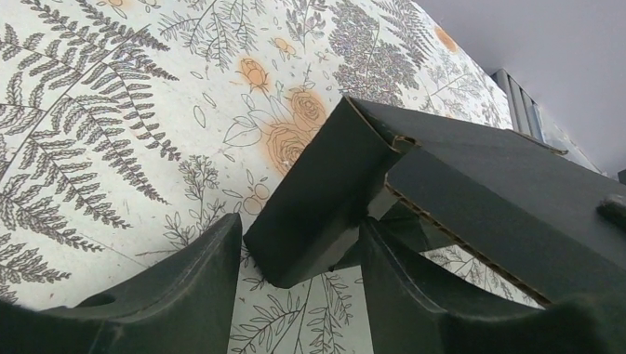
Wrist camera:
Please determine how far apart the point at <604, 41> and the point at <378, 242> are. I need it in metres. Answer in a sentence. They're about 0.604 metres apart.
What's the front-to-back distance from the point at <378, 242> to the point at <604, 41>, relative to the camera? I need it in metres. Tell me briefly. 0.426 metres farther.
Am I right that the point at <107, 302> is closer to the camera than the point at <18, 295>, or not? Yes
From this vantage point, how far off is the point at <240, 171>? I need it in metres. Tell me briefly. 0.186 metres.
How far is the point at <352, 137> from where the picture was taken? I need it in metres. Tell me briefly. Maybe 0.129 metres.
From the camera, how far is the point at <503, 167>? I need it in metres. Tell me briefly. 0.130 metres or so.
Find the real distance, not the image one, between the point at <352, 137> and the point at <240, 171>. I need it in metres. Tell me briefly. 0.075 metres
